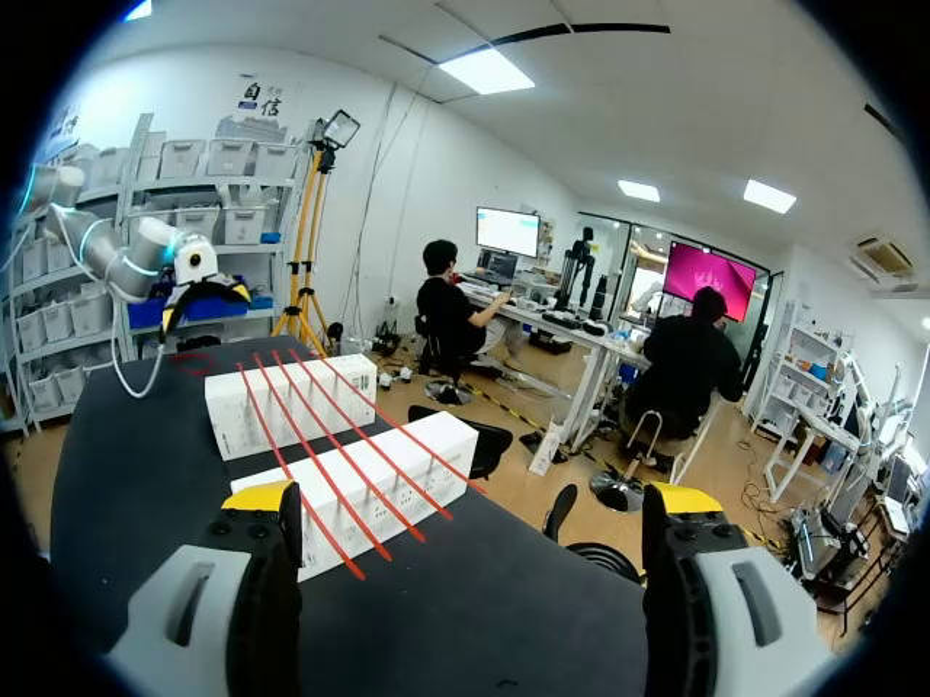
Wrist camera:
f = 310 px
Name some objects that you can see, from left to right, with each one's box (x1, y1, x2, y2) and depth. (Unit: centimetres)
1. white cardboard box: [205, 354, 376, 460], 33.0 cm
2. white plastic bin: [224, 206, 266, 244], 129.4 cm
3. white cardboard box: [231, 412, 478, 582], 34.7 cm
4. white plastic bin: [254, 142, 298, 180], 128.7 cm
5. black office chair: [408, 405, 513, 479], 84.0 cm
6. computer monitor: [477, 206, 541, 257], 239.4 cm
7. black office chair: [542, 484, 641, 584], 69.8 cm
8. pink screen television: [664, 242, 757, 322], 152.9 cm

